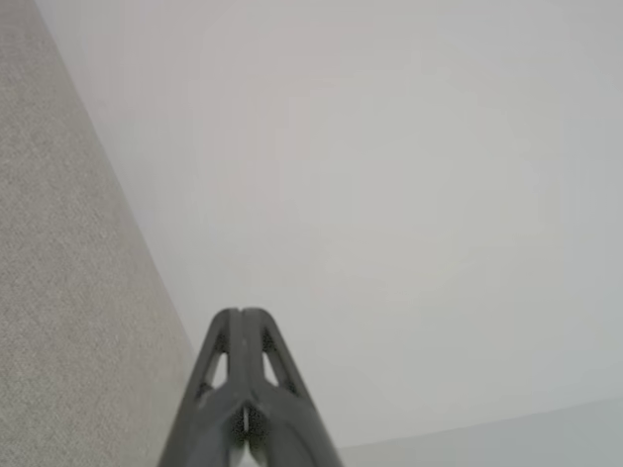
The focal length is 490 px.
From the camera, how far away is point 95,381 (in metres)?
0.278

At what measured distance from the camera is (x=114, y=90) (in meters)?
0.546

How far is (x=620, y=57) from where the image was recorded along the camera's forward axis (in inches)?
20.50

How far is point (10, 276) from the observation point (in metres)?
0.228

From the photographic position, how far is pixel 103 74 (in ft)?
1.767

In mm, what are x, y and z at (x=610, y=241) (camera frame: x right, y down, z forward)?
(349, 10, 628)

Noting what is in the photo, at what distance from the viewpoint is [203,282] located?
668 millimetres

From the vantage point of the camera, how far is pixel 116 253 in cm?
35.8

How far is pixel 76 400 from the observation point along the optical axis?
25.4 cm

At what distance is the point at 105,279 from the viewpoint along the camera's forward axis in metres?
0.326
